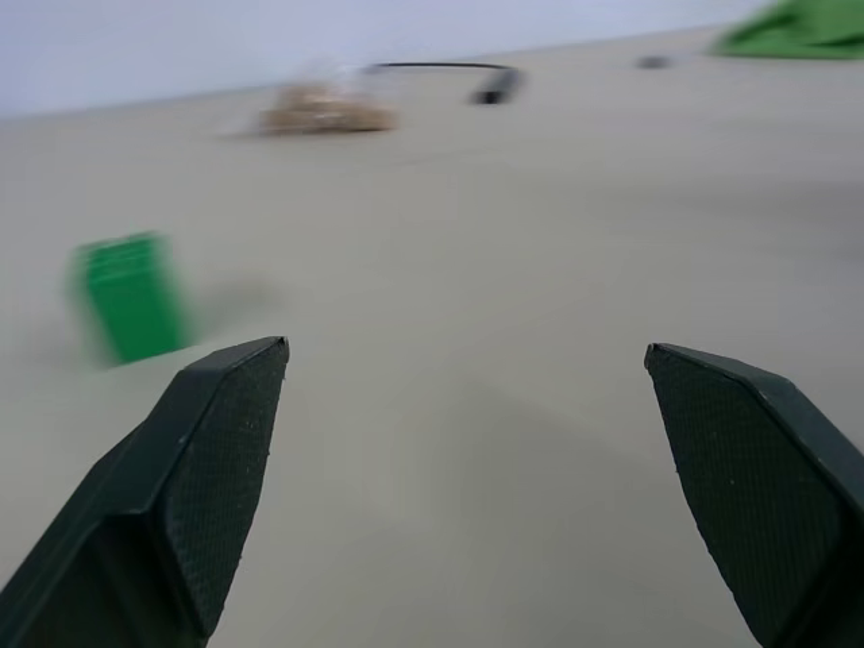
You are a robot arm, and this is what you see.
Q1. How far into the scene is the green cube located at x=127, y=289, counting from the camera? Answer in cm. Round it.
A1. 19 centimetres

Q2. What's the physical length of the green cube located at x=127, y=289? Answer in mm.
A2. 47 millimetres

